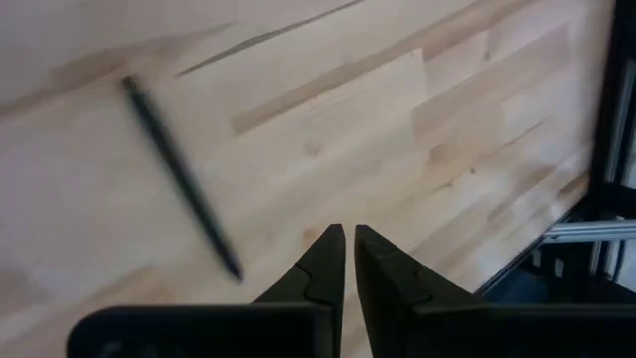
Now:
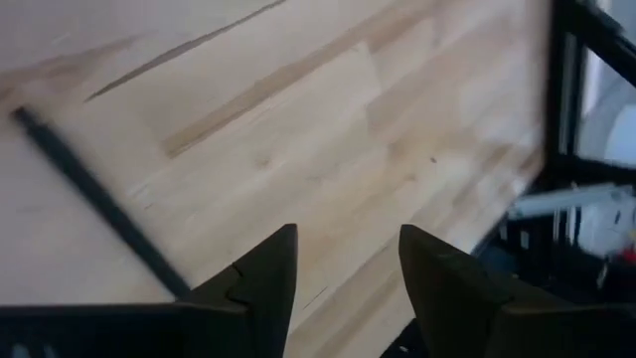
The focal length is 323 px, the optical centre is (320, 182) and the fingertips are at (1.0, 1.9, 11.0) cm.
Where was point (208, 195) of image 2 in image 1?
[263, 173]
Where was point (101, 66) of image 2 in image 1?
[193, 47]
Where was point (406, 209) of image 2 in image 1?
[440, 215]
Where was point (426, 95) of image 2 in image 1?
[472, 107]
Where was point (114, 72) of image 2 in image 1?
[203, 53]
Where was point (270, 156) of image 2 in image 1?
[321, 146]
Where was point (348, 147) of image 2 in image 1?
[392, 147]
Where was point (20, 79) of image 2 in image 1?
[130, 53]
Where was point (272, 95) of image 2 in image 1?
[332, 89]
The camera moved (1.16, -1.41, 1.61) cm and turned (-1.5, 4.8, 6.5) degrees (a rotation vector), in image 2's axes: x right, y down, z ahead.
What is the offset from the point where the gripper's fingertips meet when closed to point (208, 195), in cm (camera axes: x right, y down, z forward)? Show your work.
In image 1: (263, 173)
Lens distortion: small
Without the rotation = (263, 173) rotated by (1.5, -4.8, -6.5) degrees = (233, 172)
Disparity in x = 233 - 208 = 25 px
Pixels from centre = 233 - 320 = -87 px
Depth = (focal length * move right - pixels from centre * move ahead) / disparity = (323 * 1.16 - (-87) * 1.61) / 25 = (374.68 - (-140.07)) / 25 = 514.75 / 25 = 20.6 cm
Right of the camera = (x - centre x) * depth / focal length = (208 - 320) * 20.6 / 323 = -7.1 cm
Down from the camera = (y - centre y) * depth / focal length = (195 - 182) * 20.6 / 323 = 0.8 cm
From the fingertips = (right, down, depth) - fingertips = (-7.1, 0.8, 20.6) - (1.0, 1.9, 11.0) = (-8.1, -1.1, 9.6) cm
Between the fingers? no
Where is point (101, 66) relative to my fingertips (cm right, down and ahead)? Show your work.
In image 1: (193, 47)
Lens distortion: small
Without the rotation = (193, 47) rotated by (1.5, -4.8, -6.5) degrees = (143, 49)
Disparity in x = 143 - 101 = 42 px
Pixels from centre = 143 - 320 = -177 px
Depth = (focal length * move right - pixels from centre * move ahead) / disparity = (323 * 1.16 - (-177) * 1.61) / 42 = (374.68 - (-284.97)) / 42 = 659.65 / 42 = 15.7 cm
Right of the camera ~ -10.8 cm
Down from the camera ~ -5.7 cm
From the fingertips = (right, down, depth) - fingertips = (-10.8, -5.7, 15.7) - (1.0, 1.9, 11.0) = (-11.8, -7.6, 4.7) cm
Between the fingers? no
